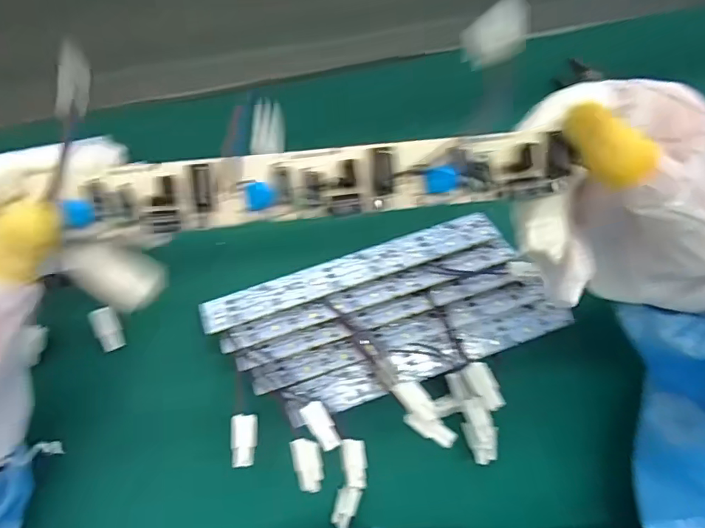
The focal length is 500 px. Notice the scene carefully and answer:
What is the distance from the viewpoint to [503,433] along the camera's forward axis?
0.329 meters

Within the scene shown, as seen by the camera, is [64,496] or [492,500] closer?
[64,496]

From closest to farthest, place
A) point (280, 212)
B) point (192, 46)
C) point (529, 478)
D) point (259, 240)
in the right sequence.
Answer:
point (280, 212)
point (529, 478)
point (259, 240)
point (192, 46)

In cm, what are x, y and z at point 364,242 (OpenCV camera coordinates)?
(0.8, -1.7, 37.9)

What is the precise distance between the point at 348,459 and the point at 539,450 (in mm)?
130

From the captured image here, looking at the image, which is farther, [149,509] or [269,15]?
[269,15]

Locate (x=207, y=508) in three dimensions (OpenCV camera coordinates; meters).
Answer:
(-0.090, 0.152, 0.303)

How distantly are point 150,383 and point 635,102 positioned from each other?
29.4 centimetres

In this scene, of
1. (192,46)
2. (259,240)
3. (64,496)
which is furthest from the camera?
(192,46)

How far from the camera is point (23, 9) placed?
0.397 meters

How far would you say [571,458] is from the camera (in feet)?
1.049

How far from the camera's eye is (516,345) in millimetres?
331

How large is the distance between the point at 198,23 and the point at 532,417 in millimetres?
478

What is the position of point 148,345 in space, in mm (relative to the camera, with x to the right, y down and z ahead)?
(-131, 52, 308)

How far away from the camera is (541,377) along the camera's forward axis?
33.6 cm

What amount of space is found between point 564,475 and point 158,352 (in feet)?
0.869

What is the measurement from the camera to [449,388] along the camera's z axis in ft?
1.046

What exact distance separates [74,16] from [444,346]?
1.409 ft

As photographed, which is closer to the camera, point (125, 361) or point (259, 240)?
point (125, 361)

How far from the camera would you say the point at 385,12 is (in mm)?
529

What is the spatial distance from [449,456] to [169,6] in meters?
0.484

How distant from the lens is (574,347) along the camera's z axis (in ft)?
1.104

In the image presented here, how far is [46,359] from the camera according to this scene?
0.935ft
